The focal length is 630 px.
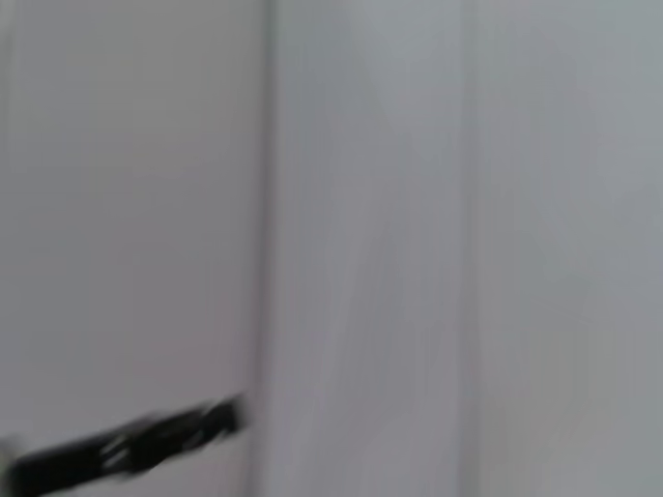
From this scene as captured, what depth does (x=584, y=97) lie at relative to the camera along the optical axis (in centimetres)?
49.8

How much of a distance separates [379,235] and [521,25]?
0.261 meters

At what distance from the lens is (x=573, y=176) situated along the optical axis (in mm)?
505

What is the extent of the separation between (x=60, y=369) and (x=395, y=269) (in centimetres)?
41.0

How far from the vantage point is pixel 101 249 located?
0.773 m

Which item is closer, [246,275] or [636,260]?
[636,260]

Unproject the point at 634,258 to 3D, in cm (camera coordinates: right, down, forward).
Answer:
(21.8, 0.6, 46.7)

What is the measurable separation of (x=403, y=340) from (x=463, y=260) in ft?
0.387

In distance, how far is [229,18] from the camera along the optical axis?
2.871 ft

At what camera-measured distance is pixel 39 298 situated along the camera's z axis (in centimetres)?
73.2

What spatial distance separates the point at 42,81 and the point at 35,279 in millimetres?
231

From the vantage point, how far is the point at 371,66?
72.2cm

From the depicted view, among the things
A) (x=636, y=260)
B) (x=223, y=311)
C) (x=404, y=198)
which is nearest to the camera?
(x=636, y=260)

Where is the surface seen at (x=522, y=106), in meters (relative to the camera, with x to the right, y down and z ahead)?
(0.159, -0.125, 0.547)

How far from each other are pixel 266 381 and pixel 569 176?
0.533m

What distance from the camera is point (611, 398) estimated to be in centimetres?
48.1

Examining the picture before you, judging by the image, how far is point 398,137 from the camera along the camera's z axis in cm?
68.2

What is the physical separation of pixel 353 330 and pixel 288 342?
0.472ft

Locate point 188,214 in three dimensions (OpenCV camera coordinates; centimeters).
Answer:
(-20.1, -4.7, 83.8)

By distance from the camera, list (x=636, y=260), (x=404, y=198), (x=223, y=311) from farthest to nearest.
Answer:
(x=223, y=311) > (x=404, y=198) > (x=636, y=260)

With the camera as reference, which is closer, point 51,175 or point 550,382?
point 550,382

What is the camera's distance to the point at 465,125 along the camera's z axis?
1.974ft

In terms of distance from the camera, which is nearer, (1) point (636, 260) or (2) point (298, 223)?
(1) point (636, 260)
